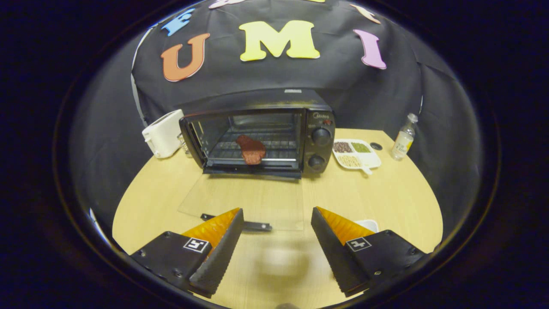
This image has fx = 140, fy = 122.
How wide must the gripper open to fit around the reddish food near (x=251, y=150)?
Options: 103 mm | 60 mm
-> 60 mm
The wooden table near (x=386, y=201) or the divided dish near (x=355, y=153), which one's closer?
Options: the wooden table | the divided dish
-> the wooden table
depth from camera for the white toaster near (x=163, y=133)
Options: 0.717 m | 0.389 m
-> 0.389 m
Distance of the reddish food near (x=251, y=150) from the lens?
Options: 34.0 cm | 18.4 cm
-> 34.0 cm
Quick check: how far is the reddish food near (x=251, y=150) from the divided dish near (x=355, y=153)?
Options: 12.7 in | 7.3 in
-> 12.7 in
